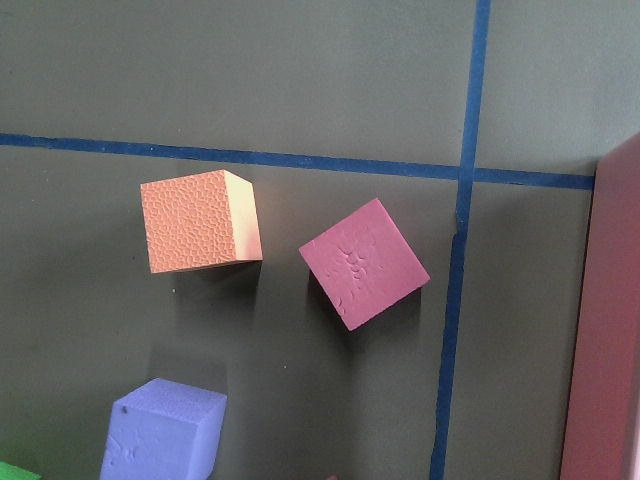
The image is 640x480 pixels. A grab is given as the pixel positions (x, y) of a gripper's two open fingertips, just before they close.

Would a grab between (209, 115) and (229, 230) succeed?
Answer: No

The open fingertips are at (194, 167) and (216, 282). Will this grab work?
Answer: Yes

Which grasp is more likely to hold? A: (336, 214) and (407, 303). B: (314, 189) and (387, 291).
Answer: A

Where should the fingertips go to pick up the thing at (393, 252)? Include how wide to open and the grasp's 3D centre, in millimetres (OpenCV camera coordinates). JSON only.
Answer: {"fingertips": [[316, 294], [416, 230]], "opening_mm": 81, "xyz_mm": [30, 17, 317]}

